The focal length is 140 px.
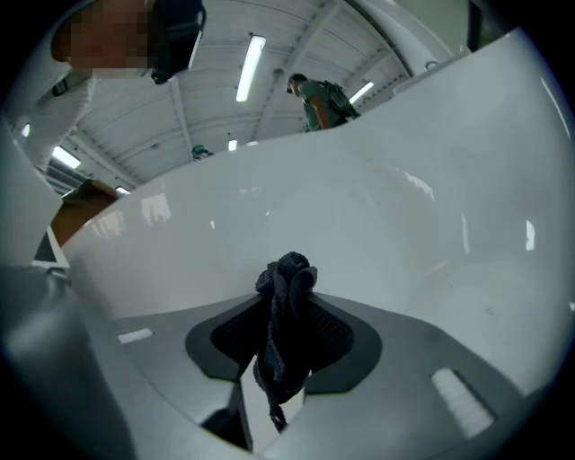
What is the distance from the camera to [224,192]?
16.7 centimetres

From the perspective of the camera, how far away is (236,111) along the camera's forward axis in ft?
7.732

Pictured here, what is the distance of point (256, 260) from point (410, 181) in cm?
42.8

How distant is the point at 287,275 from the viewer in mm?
98

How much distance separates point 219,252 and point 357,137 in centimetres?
47.1

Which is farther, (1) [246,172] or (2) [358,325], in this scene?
(1) [246,172]

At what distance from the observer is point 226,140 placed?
10.417 feet

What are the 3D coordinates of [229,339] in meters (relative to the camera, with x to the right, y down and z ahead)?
(-0.034, 0.066, 0.062)

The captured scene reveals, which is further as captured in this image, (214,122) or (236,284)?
(214,122)

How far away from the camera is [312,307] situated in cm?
8.6

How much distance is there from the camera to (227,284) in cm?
14.6

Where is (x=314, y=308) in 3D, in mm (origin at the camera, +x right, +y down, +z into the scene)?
(19, 56, 84)

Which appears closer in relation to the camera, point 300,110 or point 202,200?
point 202,200

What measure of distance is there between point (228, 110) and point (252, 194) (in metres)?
3.375

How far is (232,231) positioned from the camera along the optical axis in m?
0.165

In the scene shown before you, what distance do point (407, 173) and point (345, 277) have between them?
0.344 meters

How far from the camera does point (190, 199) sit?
0.145 metres
